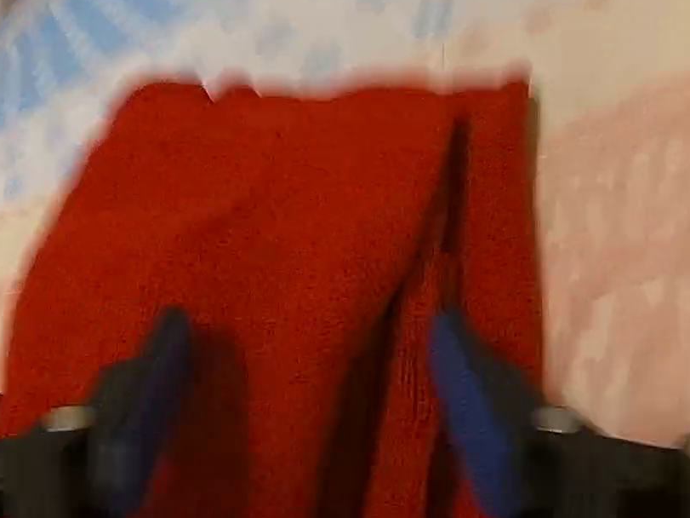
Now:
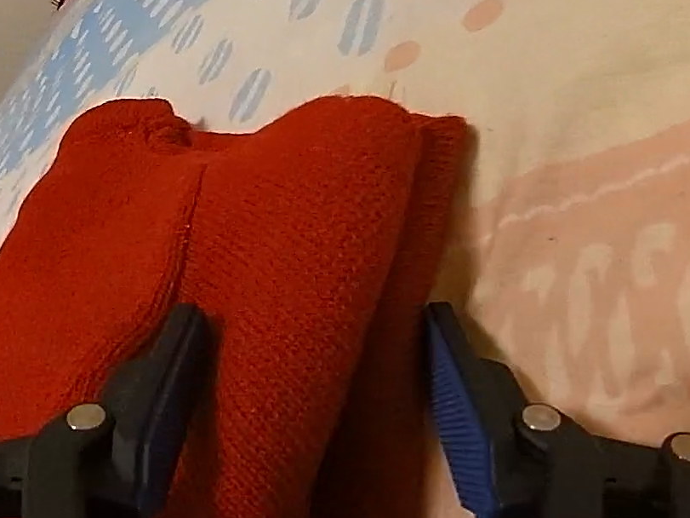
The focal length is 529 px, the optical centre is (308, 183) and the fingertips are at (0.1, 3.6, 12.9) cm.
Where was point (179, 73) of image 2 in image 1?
[233, 48]
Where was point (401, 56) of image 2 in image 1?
[472, 42]
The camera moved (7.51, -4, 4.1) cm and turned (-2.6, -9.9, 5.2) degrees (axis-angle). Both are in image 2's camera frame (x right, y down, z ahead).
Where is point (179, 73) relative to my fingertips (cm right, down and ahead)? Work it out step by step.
Same point in image 1: (233, 48)
Lens distortion: small
With the camera's turn undone = (233, 48) rotated by (2.6, 9.9, -5.2) degrees = (311, 27)
Shift in x = 311 - 179 = 132 px
Pixels from centre = 311 - 308 = 3 px
Depth = (focal length · move right - pixels from centre · move ahead) / shift = (529 · 7.51 - 3 · 4.1) / 132 = (3972.79 - 12.3) / 132 = 3960.49 / 132 = 30.0 cm
Right of the camera ≈ -7.6 cm
Down from the camera ≈ -6.5 cm
Offset = (right, down, depth) - fingertips = (-7.6, -6.5, 30.0) - (0.1, 3.6, 12.9) = (-7.7, -10.1, 17.1) cm
Between the fingers? no
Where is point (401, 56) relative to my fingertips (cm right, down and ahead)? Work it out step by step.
Same point in image 1: (472, 42)
Lens distortion: small
With the camera's turn undone = (472, 42) rotated by (2.6, 9.9, -5.2) degrees = (566, -15)
Shift in x = 566 - 401 = 165 px
Pixels from centre = 566 - 308 = 258 px
Depth = (focal length · move right - pixels from centre · move ahead) / shift = (529 · 7.51 - 258 · 4.1) / 165 = (3972.79 - 1057.8) / 165 = 2914.99 / 165 = 17.7 cm
Right of the camera ≈ 3.2 cm
Down from the camera ≈ -4.4 cm
Offset = (right, down, depth) - fingertips = (3.2, -4.4, 17.7) - (0.1, 3.6, 12.9) = (3.1, -8.0, 4.8) cm
Between the fingers? no
